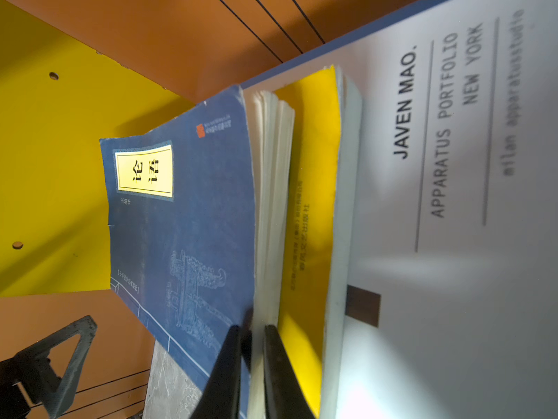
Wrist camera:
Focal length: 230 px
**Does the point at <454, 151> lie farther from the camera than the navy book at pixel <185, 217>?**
no

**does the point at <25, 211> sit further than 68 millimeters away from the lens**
yes

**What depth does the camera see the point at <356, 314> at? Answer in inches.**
About 4.1 inches.

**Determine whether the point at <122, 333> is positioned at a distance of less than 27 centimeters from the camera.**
no

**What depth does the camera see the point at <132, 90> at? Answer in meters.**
Depth: 0.212 meters.

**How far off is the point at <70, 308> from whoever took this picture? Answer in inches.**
The depth is 17.5 inches.

